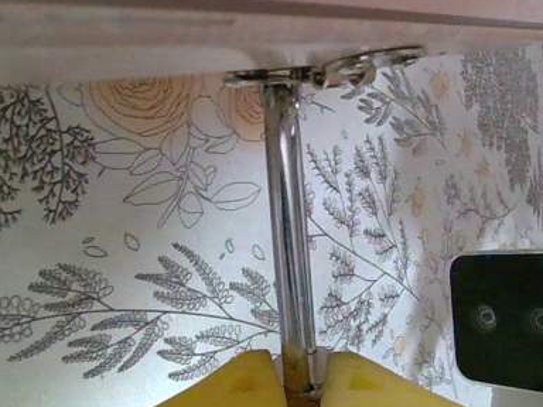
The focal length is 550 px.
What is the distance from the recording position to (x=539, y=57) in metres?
0.418

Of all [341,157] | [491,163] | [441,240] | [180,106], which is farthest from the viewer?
[491,163]

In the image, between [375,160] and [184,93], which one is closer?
[184,93]

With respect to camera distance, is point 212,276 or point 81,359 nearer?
point 81,359

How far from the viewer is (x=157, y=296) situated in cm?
14.8

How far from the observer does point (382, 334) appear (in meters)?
0.238

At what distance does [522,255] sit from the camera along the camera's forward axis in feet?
0.531

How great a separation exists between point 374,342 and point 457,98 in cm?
14.4

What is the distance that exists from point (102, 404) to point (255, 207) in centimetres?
7.1

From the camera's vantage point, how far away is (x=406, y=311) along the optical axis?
255mm

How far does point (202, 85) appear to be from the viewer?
0.518ft

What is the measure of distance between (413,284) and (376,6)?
0.211m

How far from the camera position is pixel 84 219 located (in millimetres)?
131

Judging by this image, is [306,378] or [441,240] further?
[441,240]

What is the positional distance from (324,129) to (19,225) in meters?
0.116

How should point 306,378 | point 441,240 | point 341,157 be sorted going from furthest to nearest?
point 441,240
point 341,157
point 306,378

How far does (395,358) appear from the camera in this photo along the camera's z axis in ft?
0.812

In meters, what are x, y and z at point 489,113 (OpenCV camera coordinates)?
(0.136, -0.056, 0.334)

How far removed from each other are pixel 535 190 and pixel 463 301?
0.908ft

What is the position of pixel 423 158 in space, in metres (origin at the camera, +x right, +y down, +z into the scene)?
(0.074, -0.022, 0.266)

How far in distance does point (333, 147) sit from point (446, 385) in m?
0.160

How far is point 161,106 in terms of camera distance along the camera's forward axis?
0.147 m

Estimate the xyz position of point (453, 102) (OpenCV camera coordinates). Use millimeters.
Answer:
(98, -55, 292)
